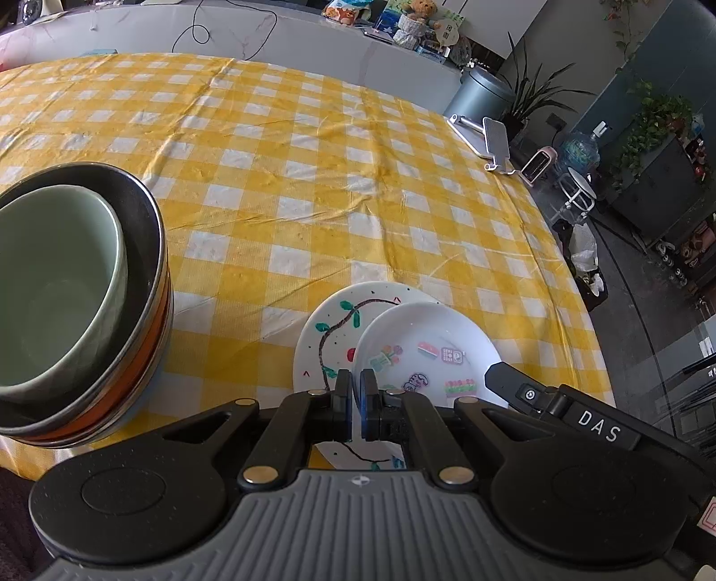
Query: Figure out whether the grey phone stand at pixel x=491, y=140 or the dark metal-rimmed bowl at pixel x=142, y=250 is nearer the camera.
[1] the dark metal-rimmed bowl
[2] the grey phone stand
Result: 1
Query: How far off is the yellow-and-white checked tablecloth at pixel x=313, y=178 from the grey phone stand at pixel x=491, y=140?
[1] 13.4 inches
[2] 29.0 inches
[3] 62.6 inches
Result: 1
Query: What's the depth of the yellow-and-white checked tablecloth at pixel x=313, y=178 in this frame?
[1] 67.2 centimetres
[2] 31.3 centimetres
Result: 2
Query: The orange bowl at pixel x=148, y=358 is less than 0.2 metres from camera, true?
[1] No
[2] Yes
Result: 2
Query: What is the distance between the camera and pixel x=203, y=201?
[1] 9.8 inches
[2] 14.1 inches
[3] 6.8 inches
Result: 1
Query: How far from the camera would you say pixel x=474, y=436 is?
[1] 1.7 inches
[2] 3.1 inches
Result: 2
